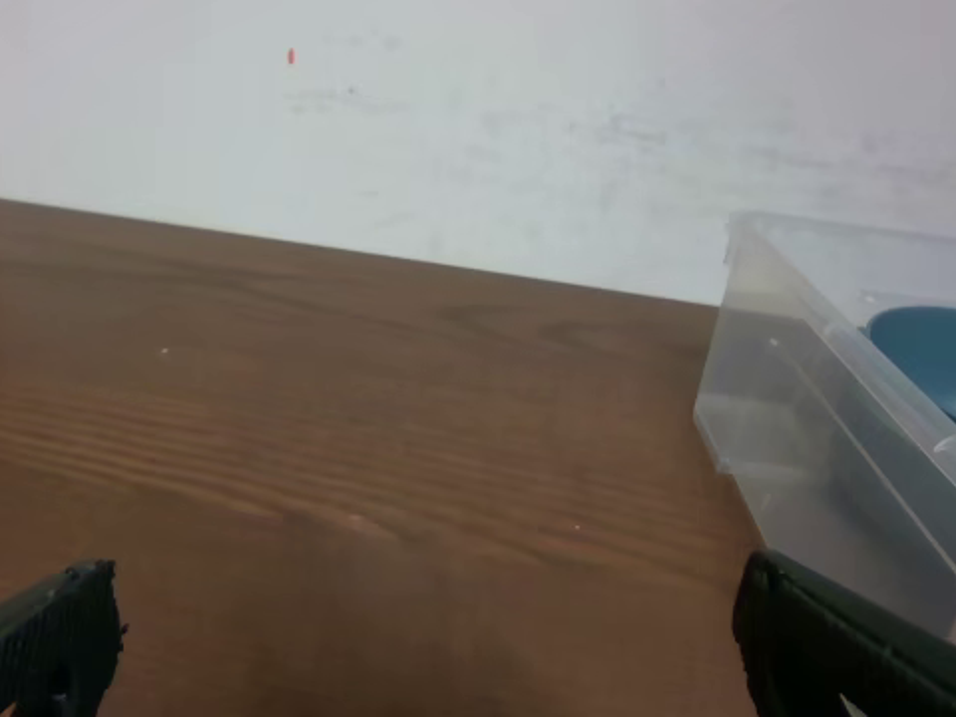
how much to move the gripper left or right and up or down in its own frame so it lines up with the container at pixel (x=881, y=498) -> Move 18.4 centimetres right and 8.7 centimetres down.
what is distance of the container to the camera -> Roughly 25.1 centimetres.
